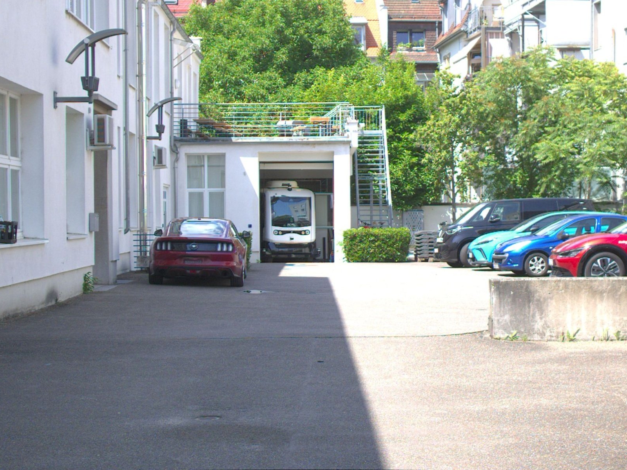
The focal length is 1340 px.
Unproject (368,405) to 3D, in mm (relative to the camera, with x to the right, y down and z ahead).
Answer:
(426, 1302, 10299)

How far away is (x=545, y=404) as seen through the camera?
10122mm

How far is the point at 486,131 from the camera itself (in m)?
50.3

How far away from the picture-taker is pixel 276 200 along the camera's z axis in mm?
44980

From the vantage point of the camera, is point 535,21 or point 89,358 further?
point 535,21

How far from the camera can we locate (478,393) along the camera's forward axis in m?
10.8

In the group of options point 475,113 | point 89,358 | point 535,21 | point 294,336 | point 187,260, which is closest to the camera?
point 89,358

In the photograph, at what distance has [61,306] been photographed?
2013cm

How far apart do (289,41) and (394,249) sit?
34.2m

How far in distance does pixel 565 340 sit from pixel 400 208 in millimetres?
40400

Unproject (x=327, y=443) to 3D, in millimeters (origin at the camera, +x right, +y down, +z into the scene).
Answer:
(93, 1333, 8630)

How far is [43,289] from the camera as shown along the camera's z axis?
19089mm

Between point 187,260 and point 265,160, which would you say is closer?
point 187,260

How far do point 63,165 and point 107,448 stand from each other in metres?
12.5

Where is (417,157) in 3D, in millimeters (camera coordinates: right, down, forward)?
(4164, -3084, 53707)

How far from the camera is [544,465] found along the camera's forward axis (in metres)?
7.67

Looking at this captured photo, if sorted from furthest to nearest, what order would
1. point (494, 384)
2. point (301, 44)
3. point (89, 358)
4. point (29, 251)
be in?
point (301, 44)
point (29, 251)
point (89, 358)
point (494, 384)

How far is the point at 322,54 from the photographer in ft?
245

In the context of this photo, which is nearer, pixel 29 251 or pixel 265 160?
pixel 29 251

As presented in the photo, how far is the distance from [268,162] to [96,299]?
2184 centimetres

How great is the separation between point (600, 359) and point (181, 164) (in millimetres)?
31141

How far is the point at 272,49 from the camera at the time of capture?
237 feet

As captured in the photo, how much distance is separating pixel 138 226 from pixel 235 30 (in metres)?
44.4
